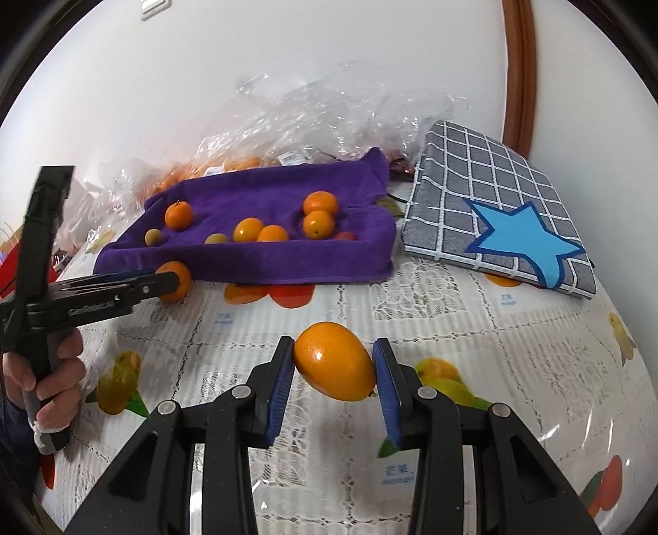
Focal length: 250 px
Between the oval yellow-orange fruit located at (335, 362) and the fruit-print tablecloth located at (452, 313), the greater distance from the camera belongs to the fruit-print tablecloth.
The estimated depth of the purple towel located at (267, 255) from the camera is 8.1 inches.
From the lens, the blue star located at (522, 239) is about 8.5 inches away.
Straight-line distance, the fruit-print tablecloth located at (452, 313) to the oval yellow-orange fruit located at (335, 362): 4.8 inches.
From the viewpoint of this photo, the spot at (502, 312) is 7.0 inches away.
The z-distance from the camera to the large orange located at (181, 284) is 8.0 inches.
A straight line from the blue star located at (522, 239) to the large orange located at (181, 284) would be 13.7 inches long.
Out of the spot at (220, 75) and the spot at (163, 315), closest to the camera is the spot at (163, 315).
